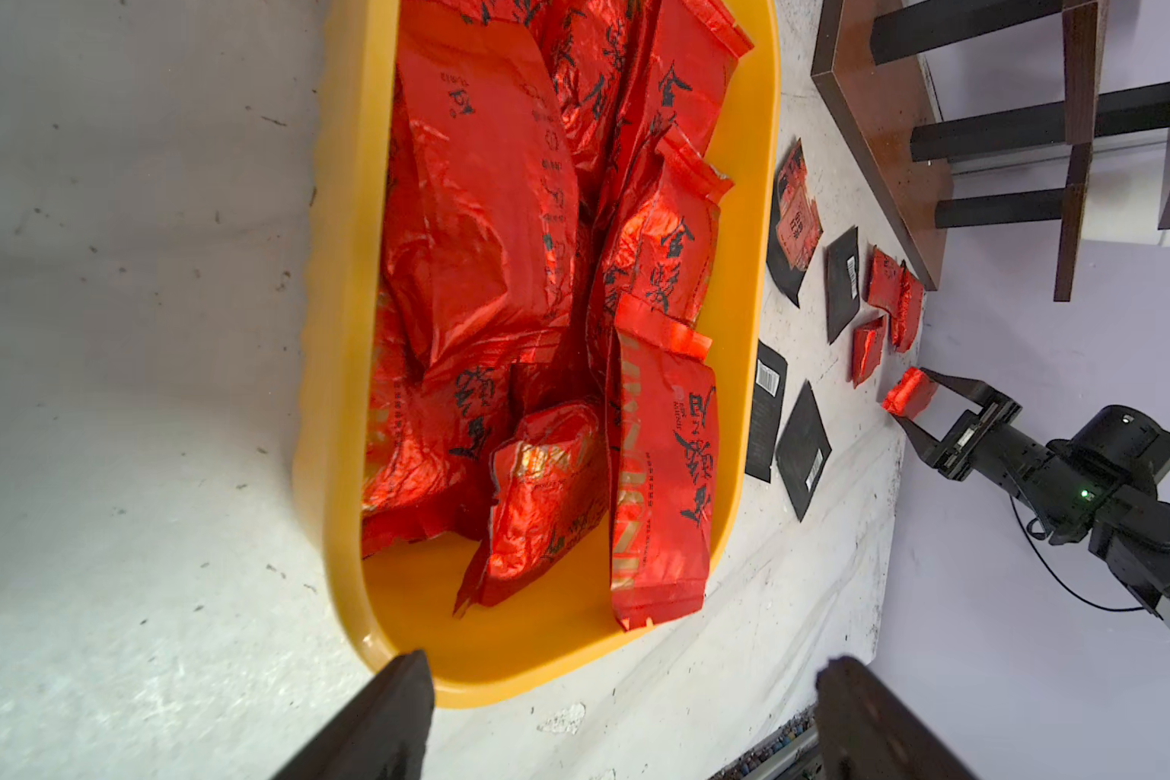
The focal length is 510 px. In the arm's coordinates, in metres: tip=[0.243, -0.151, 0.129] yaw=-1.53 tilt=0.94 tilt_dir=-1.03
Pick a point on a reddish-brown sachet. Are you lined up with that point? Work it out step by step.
Reddish-brown sachet: pixel (661, 380)
Going straight down, the gripper lands at: (365, 542)
Offset right in the picture ≈ 0.085 m
Offset up in the picture ≈ 0.048 m
Picture right, in the arm's axes = (cos(yaw), sin(yaw)) = (cos(-1.53), sin(-1.53)) = (0.041, -0.999)
Picture up, in the arm's axes = (-sin(yaw), cos(yaw)) = (0.999, 0.041)
Move = offset right · picture right + offset up · picture up = 0.085 · (0.041, -0.999) + 0.048 · (0.999, 0.041) = (0.051, -0.083) m
Target = tip + move = (0.243, -0.151) + (0.051, -0.083) = (0.294, -0.234) m
Distance to move = √(0.051² + (-0.083)²) = 0.097 m
Lined up (within 0.02 m)? 0.097 ≥ 0.02, so no
